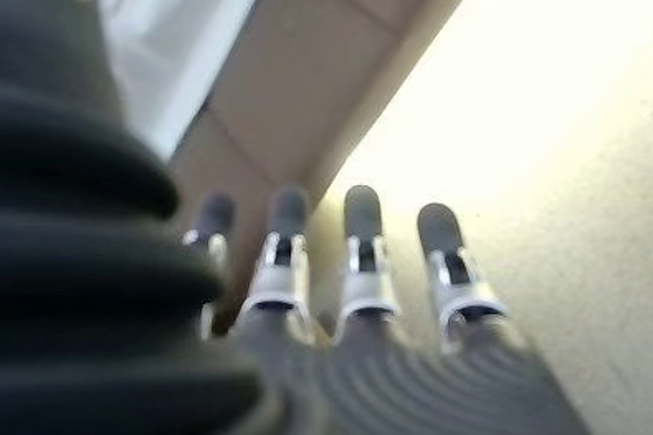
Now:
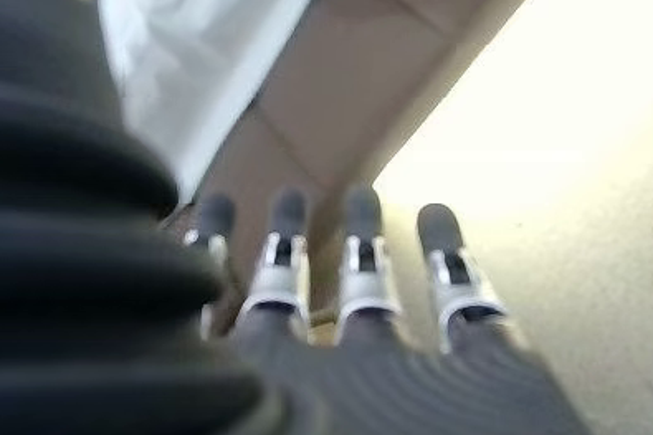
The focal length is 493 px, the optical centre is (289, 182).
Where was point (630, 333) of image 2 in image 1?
[589, 314]
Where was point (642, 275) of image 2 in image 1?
[597, 256]
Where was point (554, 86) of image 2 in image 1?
[503, 76]
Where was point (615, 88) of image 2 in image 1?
[561, 74]
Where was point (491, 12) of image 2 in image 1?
[436, 4]
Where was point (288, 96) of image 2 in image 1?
[239, 98]
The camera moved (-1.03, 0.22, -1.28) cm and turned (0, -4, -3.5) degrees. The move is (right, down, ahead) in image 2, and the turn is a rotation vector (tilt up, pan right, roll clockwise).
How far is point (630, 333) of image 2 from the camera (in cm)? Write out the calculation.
Match in image 1: (589, 314)
Lens distortion: small
Corrected for the turn = (589, 314) rotated by (0, 4, 3.5) degrees = (629, 340)
Shift in y = 340 − 333 = 7 px, too small to triangulate
Depth by eye ≈ 51.6 cm
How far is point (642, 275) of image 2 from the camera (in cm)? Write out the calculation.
Match in image 1: (597, 256)
Lens distortion: small
Corrected for the turn = (597, 256) rotated by (0, 4, 3.5) degrees = (642, 280)
Shift in y = 280 − 275 = 5 px, too small to triangulate
Depth by eye ≈ 50.7 cm
